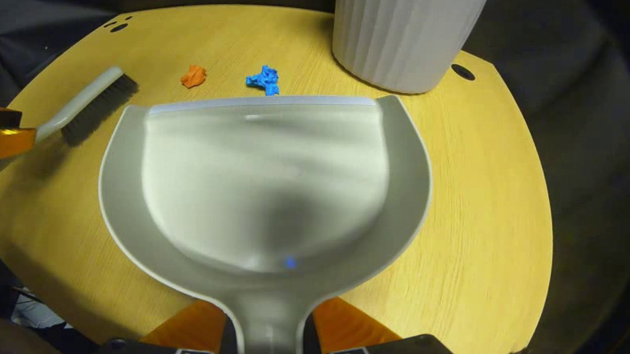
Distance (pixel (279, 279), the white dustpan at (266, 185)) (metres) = 0.073
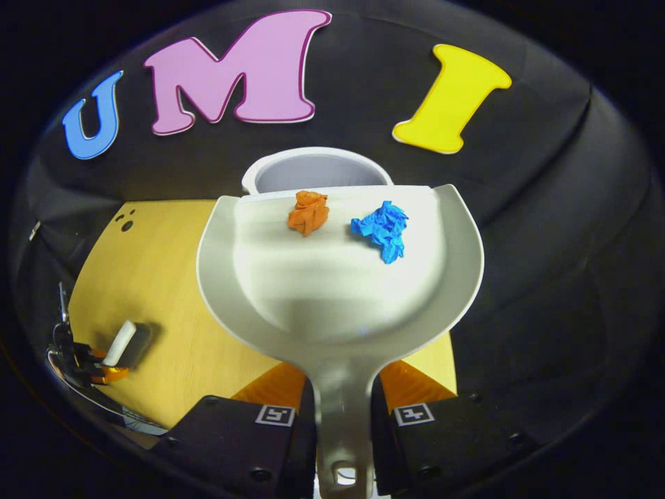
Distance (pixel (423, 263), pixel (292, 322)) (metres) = 0.115
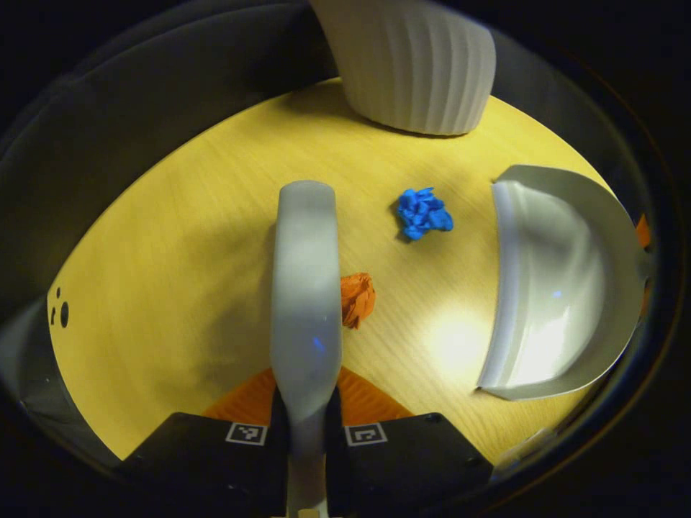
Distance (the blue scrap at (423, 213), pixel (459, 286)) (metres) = 0.066
